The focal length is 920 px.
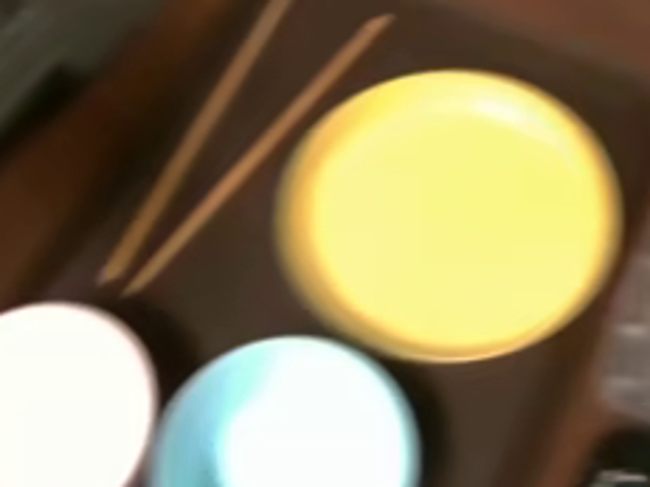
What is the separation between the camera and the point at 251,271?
53.1 centimetres

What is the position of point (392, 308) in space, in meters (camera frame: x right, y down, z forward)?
(0.038, 0.035, 0.507)

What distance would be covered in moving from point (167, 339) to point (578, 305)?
8.93 inches

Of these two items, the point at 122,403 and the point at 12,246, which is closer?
the point at 122,403

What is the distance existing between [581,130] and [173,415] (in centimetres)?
28.8

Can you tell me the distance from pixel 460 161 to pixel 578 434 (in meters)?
0.174

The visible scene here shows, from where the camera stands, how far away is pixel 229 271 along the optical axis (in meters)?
0.533

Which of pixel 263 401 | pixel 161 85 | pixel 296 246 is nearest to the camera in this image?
pixel 263 401

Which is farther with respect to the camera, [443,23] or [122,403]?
[443,23]

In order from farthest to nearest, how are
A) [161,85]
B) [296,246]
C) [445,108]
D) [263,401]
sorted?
1. [161,85]
2. [445,108]
3. [296,246]
4. [263,401]

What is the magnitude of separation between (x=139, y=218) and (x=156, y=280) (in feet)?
0.141

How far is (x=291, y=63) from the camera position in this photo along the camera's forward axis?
1.957 feet

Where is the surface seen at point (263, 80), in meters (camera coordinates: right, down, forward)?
(-0.039, -0.106, 0.593)

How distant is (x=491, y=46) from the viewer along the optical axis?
580 millimetres

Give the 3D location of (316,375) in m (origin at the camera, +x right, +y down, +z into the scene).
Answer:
(-0.003, 0.067, 0.473)

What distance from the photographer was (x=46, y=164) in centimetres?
58.4

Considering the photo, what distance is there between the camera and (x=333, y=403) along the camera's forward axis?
0.480 m

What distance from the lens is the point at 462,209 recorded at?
0.530 meters

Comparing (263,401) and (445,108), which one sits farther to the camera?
(445,108)

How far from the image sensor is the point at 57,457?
492mm

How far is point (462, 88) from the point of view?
55.1 centimetres

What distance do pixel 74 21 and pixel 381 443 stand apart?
32.2 centimetres

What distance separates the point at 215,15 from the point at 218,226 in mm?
164
